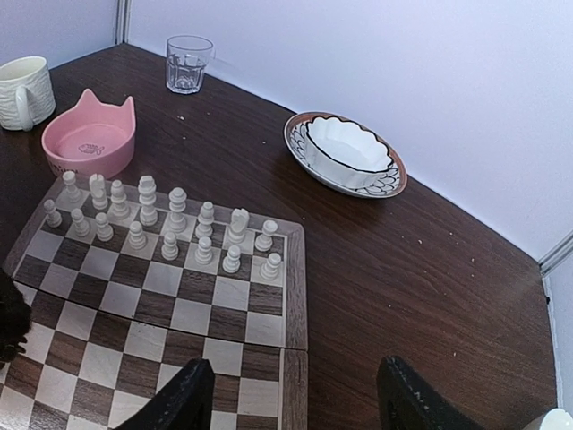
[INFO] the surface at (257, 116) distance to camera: 51.5 cm
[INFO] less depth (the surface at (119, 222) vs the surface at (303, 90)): the surface at (119, 222)
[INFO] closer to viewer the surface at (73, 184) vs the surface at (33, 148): the surface at (73, 184)
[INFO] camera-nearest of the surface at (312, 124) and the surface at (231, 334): the surface at (231, 334)
